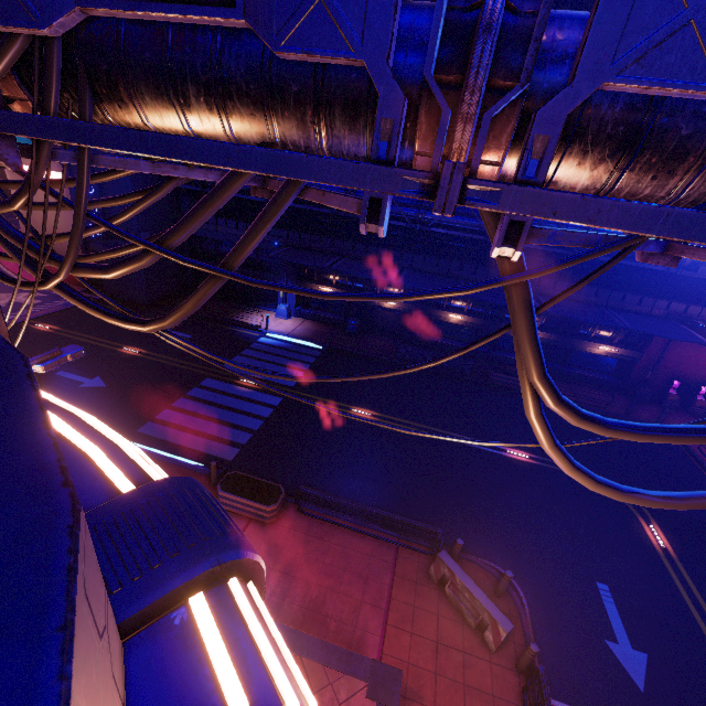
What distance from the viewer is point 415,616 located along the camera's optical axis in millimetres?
10039

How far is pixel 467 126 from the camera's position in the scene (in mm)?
2729

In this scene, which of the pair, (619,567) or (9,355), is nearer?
(9,355)

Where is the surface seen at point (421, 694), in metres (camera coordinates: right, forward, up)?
(1.66, 8.51, -8.23)

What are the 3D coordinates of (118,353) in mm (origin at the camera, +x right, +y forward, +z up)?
(-13738, 20688, -32)

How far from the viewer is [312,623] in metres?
9.52

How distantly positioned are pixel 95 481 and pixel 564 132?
12.5 feet

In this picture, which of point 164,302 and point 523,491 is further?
point 164,302

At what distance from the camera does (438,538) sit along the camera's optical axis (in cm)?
1138

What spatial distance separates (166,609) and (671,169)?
163 inches

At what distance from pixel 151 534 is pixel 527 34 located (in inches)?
150

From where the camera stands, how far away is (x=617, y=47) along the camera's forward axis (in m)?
2.14

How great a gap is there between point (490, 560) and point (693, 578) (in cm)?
748

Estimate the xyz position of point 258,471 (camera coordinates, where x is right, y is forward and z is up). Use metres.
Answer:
(-3.80, 14.21, -4.77)

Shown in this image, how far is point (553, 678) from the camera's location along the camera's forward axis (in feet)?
30.6

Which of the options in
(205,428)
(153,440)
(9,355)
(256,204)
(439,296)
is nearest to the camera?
(9,355)

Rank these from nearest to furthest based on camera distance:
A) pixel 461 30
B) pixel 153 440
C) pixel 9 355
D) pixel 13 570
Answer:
pixel 13 570, pixel 9 355, pixel 461 30, pixel 153 440

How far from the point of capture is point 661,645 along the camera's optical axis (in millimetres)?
10406

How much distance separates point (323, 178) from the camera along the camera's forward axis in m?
2.82

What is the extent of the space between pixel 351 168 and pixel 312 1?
1.06 meters

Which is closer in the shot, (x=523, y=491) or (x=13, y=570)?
(x=13, y=570)

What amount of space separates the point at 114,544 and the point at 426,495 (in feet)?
47.4

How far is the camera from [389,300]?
12.3 ft
